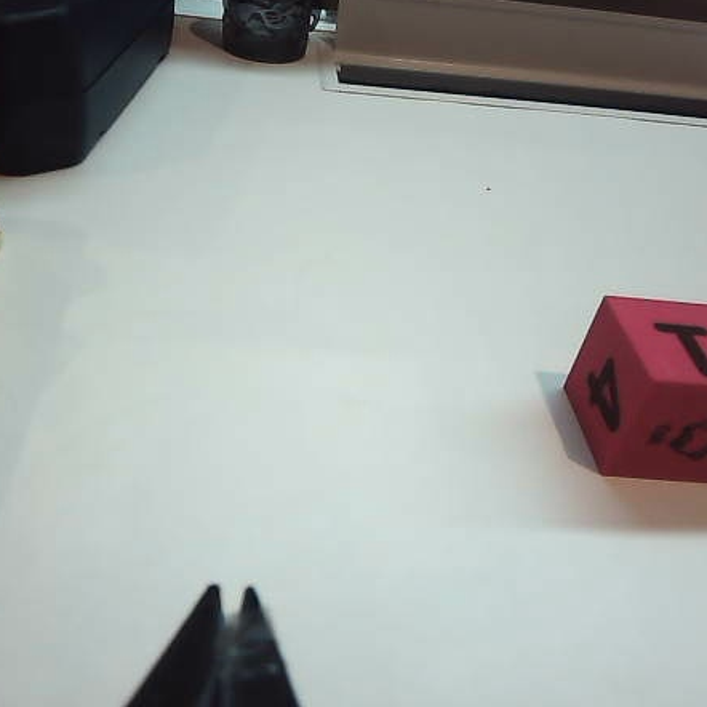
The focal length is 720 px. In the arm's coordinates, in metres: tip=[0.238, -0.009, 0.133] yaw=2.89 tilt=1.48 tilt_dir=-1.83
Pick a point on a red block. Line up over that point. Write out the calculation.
Red block: pixel (672, 387)
Where the gripper would land: below the image
Offset right in the image: about 0.142 m
Offset up in the image: about 0.142 m
Image right, in the arm's axes = (cos(yaw), sin(yaw)) = (cos(2.89), sin(2.89)) = (-0.969, 0.249)
Image up, in the arm's axes = (-sin(yaw), cos(yaw)) = (-0.249, -0.969)
Move = offset right * image right + offset up * image up = 0.142 * (-0.969, 0.249) + 0.142 * (-0.249, -0.969) = (-0.173, -0.102) m
New position = tip + move = (0.238, -0.009) + (-0.173, -0.102) = (0.065, -0.111) m
Length of the move = sqrt((-0.173)^2 + (-0.102)^2) = 0.201 m
Lined up before the move (within 0.02 m)? 0.201 >= 0.02, so no
